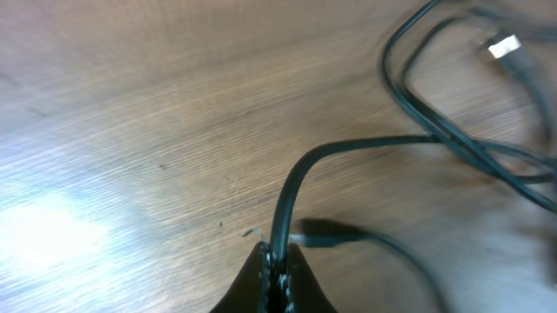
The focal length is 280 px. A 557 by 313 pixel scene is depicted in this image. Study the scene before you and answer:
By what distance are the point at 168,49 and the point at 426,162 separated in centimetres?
21.2

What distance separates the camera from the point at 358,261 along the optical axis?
7.78 inches

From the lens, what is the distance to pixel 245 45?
0.213m

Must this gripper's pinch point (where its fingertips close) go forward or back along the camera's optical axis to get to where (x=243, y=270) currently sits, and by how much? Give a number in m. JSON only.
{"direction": "back", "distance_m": 0.023}

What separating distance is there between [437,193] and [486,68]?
12.3 centimetres

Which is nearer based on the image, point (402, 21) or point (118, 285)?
point (118, 285)

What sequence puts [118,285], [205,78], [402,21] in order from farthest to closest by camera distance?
[402,21] > [205,78] > [118,285]

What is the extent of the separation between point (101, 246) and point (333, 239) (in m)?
0.152

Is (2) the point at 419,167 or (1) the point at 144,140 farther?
(2) the point at 419,167

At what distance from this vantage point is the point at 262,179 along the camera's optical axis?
0.198m

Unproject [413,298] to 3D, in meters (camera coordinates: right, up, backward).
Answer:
(0.095, -0.101, -0.199)

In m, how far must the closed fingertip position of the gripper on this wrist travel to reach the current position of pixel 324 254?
0.110

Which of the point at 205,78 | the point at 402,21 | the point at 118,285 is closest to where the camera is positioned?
the point at 118,285

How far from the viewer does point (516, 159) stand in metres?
0.230

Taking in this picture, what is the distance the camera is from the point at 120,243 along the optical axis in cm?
17.9

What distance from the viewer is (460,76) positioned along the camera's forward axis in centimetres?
23.6

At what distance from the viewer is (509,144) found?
23.1 cm

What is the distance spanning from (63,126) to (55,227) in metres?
0.065

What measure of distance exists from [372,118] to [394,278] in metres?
0.118

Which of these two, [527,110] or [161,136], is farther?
[527,110]

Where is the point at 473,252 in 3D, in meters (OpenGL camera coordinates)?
(0.146, -0.072, -0.211)

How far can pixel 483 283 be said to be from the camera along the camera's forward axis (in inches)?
8.18

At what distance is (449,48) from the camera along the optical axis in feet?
0.784

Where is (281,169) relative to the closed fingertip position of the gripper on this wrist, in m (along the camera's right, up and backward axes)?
(0.002, 0.025, -0.106)

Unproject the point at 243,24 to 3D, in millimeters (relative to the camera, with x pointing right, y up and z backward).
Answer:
(-28, 102, -216)

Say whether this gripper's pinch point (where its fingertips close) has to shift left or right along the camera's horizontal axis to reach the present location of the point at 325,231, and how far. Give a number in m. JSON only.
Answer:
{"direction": "right", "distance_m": 0.034}

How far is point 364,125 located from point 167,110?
0.145m
